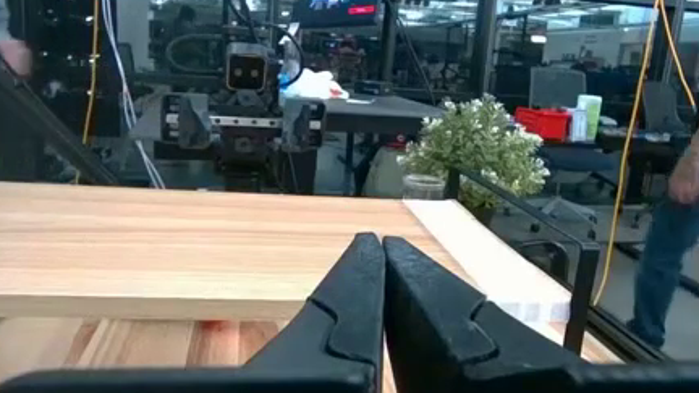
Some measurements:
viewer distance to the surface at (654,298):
210.8 centimetres
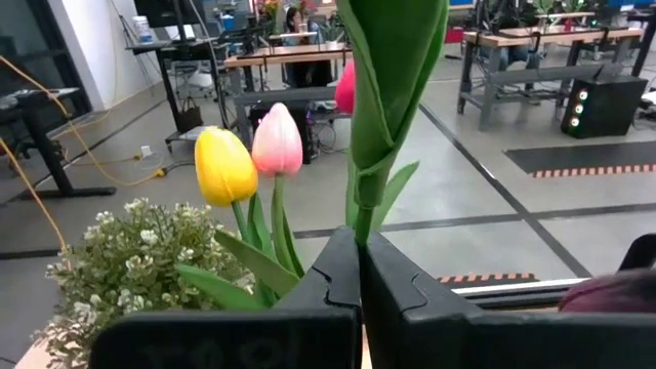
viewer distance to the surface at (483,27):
314.8 centimetres
